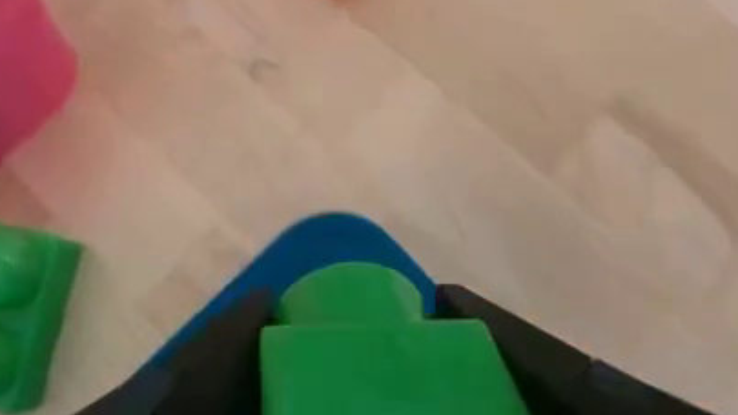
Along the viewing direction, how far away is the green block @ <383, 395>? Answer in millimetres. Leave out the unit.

71

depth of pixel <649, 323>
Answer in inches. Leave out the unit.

8.4

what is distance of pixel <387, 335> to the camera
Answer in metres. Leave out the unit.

0.078

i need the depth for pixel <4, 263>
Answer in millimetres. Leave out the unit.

177

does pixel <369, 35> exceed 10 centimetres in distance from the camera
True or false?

true

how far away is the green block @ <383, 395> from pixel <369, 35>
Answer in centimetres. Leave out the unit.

18.4

